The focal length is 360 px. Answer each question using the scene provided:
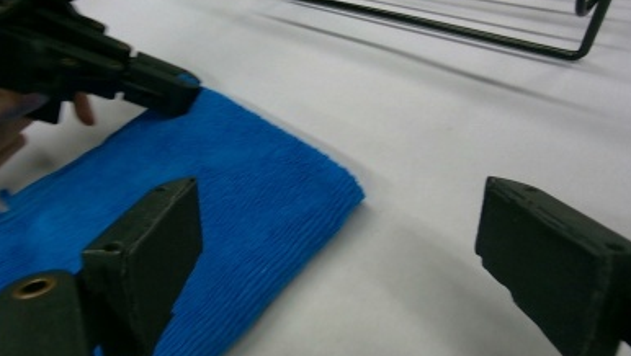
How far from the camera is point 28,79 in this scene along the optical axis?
0.551 ft

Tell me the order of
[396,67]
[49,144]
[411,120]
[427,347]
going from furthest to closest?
[49,144]
[396,67]
[411,120]
[427,347]

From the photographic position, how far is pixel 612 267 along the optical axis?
0.06 m

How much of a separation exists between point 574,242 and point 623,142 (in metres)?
0.11

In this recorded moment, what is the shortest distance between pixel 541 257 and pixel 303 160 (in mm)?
109

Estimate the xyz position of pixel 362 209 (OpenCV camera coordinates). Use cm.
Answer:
(2.0, 1.4, 15.5)

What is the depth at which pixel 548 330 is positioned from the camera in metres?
0.07

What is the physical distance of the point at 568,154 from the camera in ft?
0.47

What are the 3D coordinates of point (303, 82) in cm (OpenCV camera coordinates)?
(-0.7, -5.8, 21.3)

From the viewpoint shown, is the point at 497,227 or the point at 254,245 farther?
the point at 254,245

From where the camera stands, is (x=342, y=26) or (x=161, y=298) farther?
(x=342, y=26)

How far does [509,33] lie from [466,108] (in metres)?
0.06

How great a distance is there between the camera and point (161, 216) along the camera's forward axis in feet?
0.24

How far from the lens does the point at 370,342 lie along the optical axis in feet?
0.41

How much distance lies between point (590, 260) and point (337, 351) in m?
0.09

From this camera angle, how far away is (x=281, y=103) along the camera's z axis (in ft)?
0.68

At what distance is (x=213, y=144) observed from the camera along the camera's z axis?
0.19 m

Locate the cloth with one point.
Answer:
(231, 188)
